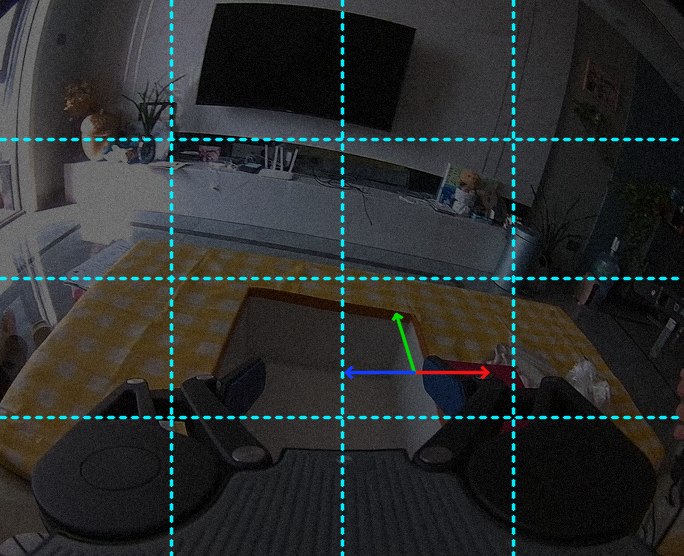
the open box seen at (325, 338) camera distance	0.41 m
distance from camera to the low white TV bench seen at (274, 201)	1.74 m
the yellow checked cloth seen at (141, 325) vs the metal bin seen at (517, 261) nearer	the yellow checked cloth
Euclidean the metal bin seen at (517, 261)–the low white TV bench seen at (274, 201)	1.48 m
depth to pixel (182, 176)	1.63 m
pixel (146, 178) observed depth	1.61 m
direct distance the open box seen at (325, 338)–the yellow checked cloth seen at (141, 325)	0.28 m
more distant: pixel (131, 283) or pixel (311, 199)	pixel (311, 199)
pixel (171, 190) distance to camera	1.66 m
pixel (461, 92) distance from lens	1.63 m
